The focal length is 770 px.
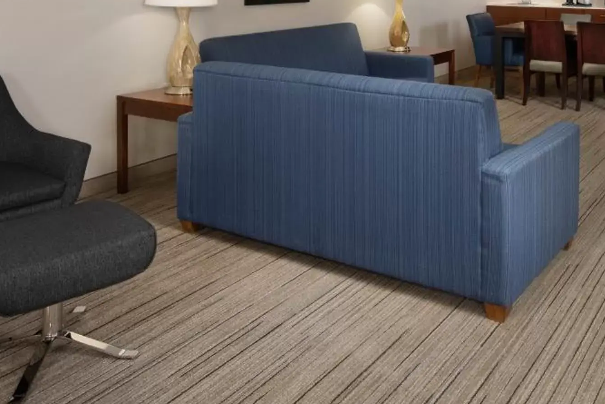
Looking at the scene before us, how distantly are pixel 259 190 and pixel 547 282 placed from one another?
4.25 feet

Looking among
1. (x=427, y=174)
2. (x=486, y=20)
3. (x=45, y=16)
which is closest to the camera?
(x=427, y=174)

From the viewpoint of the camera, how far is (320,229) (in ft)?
10.6

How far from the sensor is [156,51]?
4858 mm

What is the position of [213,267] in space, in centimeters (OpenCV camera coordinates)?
(-37, 28, 348)

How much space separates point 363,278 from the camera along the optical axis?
3249 mm

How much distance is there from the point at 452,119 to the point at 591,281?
98 cm

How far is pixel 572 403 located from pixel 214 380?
3.62 ft

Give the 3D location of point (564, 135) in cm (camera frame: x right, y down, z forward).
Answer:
(107, -27, 304)

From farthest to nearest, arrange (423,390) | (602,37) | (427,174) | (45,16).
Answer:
1. (602,37)
2. (45,16)
3. (427,174)
4. (423,390)

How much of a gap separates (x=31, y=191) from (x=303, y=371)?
4.72 ft

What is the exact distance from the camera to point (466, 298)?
2954 mm

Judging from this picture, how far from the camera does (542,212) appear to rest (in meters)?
2.89

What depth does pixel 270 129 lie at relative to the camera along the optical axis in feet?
10.8

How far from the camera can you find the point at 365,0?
21.5 ft

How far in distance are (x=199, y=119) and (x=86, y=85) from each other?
3.82 feet

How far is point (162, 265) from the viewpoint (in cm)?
354

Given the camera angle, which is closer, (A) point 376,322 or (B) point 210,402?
(B) point 210,402

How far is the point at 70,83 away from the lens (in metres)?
4.40

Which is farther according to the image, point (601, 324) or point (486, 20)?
point (486, 20)

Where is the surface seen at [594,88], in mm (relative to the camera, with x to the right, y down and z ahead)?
(2958, -1151, 7471)

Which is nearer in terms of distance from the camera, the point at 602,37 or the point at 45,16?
the point at 45,16

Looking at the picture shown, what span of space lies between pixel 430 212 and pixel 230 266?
3.40 feet
